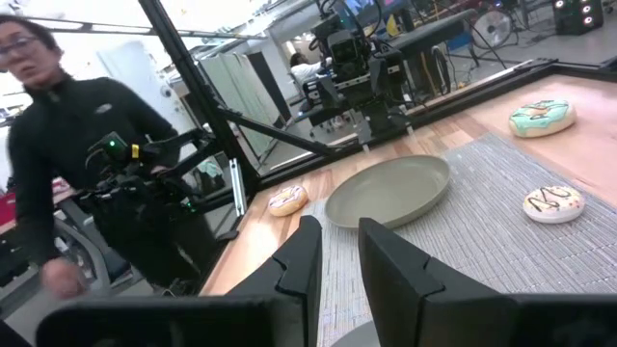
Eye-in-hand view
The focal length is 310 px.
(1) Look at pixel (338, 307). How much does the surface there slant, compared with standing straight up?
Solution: 88 degrees
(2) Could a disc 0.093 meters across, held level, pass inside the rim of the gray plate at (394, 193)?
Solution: Yep
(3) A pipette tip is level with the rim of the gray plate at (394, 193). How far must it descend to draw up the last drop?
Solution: 0.018 meters
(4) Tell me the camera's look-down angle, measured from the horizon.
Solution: 20 degrees
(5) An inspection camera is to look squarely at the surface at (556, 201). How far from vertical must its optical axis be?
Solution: 3 degrees
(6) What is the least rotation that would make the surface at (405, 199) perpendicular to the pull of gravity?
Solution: 2 degrees
